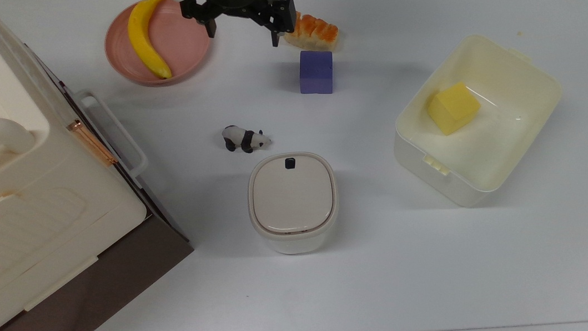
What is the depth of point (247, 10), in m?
0.638
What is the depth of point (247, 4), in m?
0.606
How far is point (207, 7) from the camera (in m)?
0.684
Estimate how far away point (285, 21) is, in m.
0.659
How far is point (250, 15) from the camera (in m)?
0.646
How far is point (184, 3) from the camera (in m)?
0.650
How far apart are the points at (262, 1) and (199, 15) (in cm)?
10.8
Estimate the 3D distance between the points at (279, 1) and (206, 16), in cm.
11.3
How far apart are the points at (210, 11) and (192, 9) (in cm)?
3.1
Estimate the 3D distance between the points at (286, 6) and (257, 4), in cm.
3.6
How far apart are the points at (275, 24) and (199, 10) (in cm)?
10.7
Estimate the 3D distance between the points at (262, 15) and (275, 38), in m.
0.043
